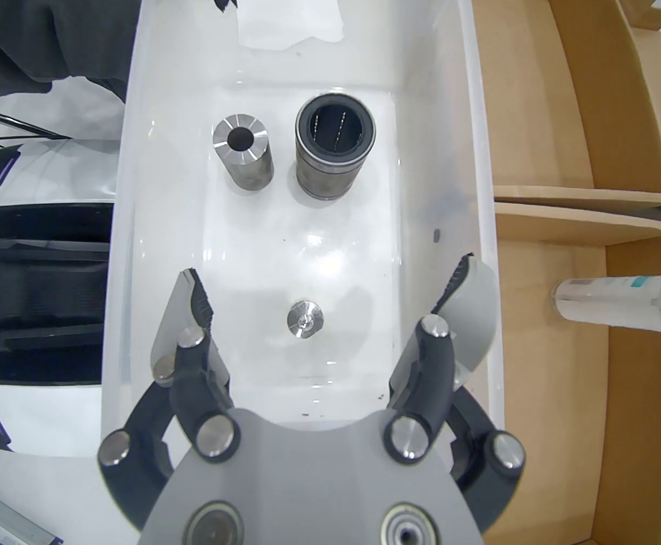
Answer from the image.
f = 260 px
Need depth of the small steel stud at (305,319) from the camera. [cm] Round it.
Seen from the camera, the small steel stud at (305,319) lies at a depth of 17 cm.

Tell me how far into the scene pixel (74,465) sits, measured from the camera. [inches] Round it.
The depth of pixel (74,465) is 16 in.

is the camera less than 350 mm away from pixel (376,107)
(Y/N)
Y

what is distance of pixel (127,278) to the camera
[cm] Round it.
Pixel (127,278) lies at roughly 12 cm from the camera.

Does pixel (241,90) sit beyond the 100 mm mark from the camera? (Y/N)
Y

